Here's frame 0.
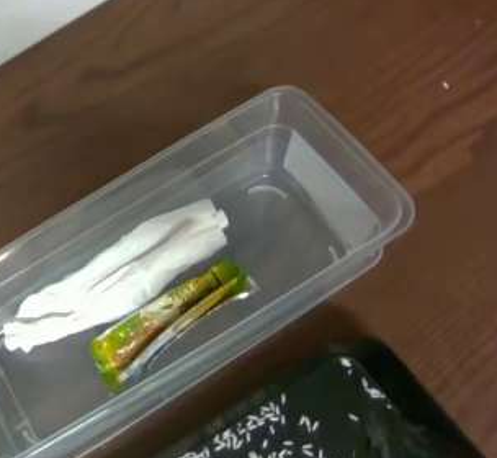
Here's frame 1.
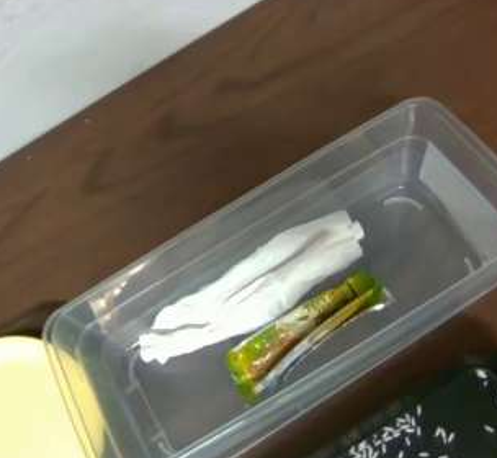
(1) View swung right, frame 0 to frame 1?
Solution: No
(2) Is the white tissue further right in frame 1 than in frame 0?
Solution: Yes
